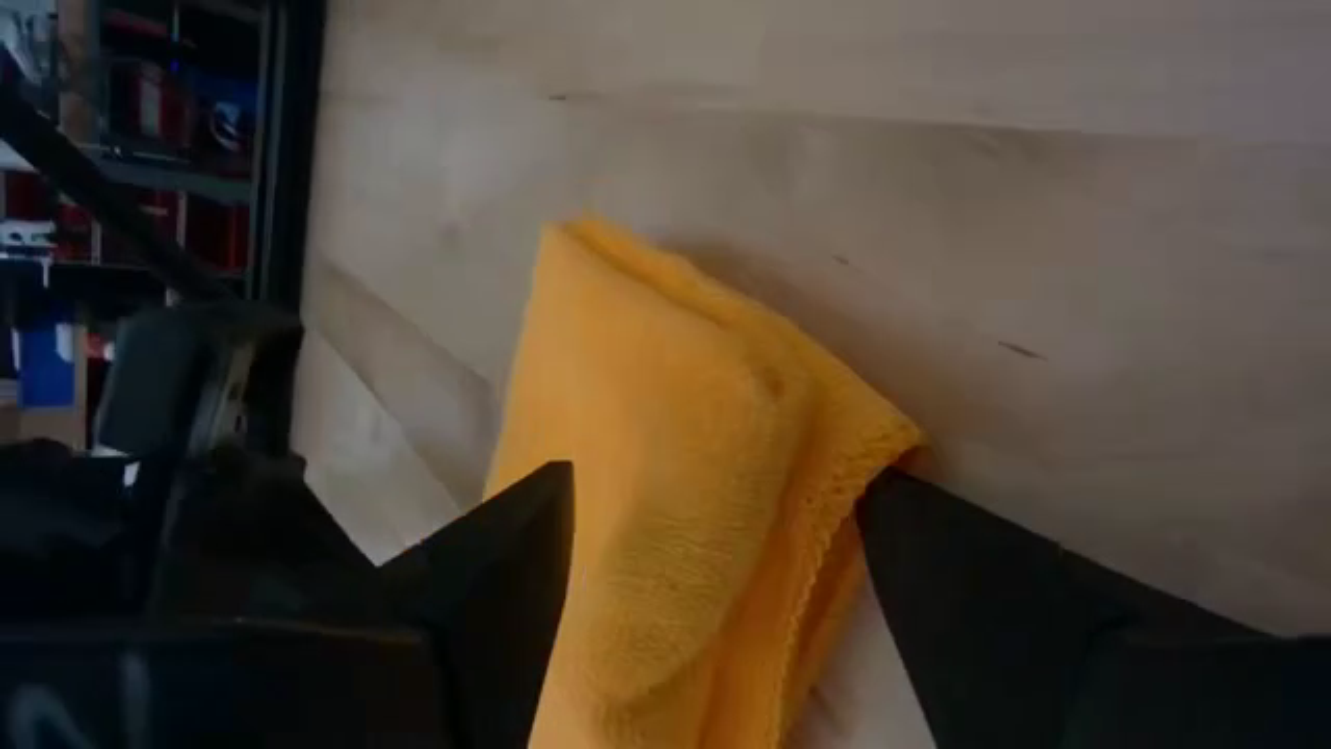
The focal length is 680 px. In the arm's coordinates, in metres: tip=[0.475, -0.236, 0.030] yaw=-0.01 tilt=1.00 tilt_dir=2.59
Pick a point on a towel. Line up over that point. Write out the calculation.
Towel: at (676, 500)
Spot straight below the gripper: (736, 497)
Gap right in the picture: about -0.012 m
Gap up in the picture: about -0.001 m
Picture right, in the arm's axes = (cos(yaw), sin(yaw)) = (cos(-0.01), sin(-0.01)) = (1.000, -0.010)
Picture up, in the arm's axes = (-sin(yaw), cos(yaw)) = (0.010, 1.000)
Move = gap right * picture right + gap up * picture up = -0.012 * (1.000, -0.010) + (-0.001) * (0.010, 1.000) = (-0.012, -0.001) m
New position = tip + move = (0.475, -0.236) + (-0.012, -0.001) = (0.463, -0.237) m
Length of the move = sqrt((-0.012)^2 + (-0.001)^2) = 0.012 m
Lined up already (within 0.02 m)? 0.012 < 0.02, so yes
